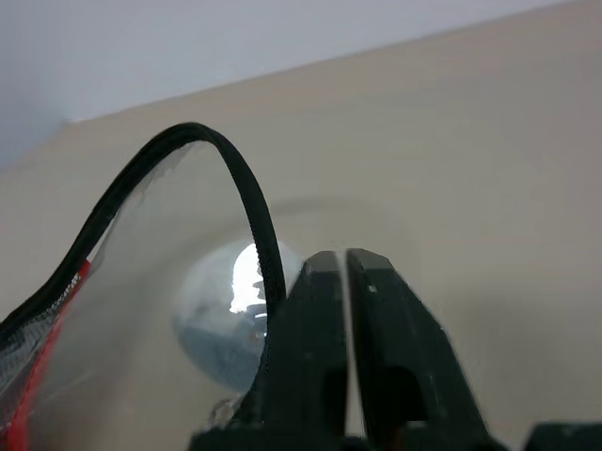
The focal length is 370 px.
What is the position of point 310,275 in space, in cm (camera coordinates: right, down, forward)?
(0.3, 1.0, 7.8)

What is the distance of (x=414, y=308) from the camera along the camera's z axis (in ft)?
0.228

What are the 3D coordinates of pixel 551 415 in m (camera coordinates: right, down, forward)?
(0.098, 0.073, 0.141)

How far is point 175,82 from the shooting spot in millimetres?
644

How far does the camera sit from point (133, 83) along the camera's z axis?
2.186 ft

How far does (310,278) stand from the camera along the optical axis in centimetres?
7.7

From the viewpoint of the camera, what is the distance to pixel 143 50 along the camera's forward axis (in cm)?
61.7

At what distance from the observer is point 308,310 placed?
0.225 feet

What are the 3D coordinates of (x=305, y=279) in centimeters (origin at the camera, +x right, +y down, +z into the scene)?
(0.2, 1.1, 7.7)

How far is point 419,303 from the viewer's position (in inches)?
2.81

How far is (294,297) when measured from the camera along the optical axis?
72mm

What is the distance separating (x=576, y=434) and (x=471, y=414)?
13 millimetres

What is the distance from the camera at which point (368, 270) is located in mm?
78
